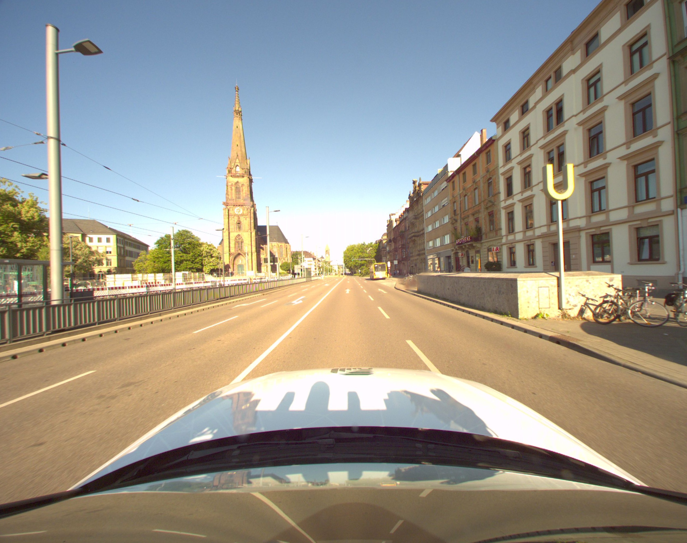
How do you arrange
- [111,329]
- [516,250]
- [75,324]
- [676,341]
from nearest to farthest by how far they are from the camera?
[676,341] → [75,324] → [111,329] → [516,250]

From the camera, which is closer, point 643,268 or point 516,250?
point 643,268

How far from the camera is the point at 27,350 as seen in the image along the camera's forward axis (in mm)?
6132

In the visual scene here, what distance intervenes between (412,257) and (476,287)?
2205 inches

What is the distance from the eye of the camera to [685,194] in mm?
12270

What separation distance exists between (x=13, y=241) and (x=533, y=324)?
2961 inches

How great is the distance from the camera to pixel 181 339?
687 centimetres

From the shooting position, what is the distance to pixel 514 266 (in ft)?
83.0

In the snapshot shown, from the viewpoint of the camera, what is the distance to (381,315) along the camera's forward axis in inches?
373

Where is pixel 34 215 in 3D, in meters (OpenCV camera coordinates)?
(-57.05, -9.72, 46.67)

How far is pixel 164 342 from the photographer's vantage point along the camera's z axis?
21.9 feet

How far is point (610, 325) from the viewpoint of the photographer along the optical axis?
6567mm

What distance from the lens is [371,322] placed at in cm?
816

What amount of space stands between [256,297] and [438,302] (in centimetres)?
1459

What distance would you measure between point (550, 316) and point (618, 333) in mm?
1771

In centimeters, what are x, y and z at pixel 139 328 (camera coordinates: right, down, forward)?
(-745, 205, 919)

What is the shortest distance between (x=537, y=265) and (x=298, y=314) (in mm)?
21738

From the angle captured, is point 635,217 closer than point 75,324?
No

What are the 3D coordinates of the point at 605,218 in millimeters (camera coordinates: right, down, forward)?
(16206, -3178, 16196)

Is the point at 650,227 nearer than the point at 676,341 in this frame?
No

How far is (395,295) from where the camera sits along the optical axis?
57.9ft

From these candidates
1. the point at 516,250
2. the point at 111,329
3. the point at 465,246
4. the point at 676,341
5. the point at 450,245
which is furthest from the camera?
the point at 450,245

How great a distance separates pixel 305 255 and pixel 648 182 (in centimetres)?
5100
